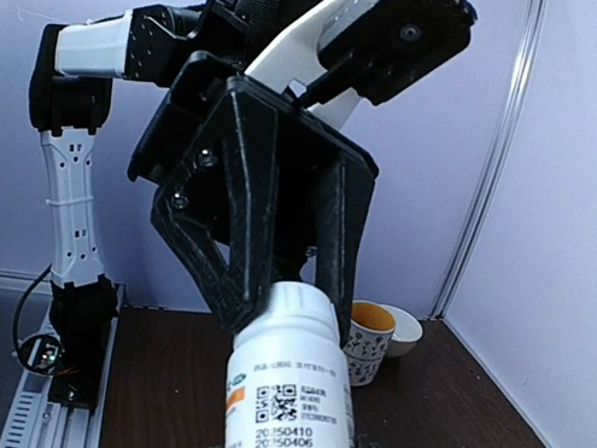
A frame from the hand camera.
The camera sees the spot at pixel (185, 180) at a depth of 144 millimeters.
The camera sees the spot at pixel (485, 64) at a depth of 751 millimeters.
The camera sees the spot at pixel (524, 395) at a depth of 663 millimeters.
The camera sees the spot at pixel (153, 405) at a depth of 498 millimeters.
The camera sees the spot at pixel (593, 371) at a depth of 533 millimeters.
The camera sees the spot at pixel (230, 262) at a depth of 112 millimeters.
